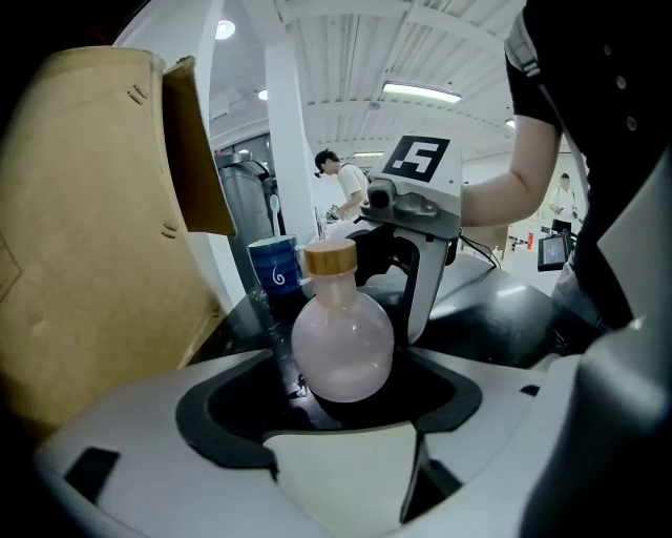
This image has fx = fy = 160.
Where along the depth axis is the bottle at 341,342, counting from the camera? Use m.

0.097 metres

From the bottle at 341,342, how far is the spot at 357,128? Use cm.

459.4 centimetres

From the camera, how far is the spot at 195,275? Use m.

0.149 metres

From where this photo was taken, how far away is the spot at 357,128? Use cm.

307.7 centimetres

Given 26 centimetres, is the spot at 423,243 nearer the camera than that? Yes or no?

yes

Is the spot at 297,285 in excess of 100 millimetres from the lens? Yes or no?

yes

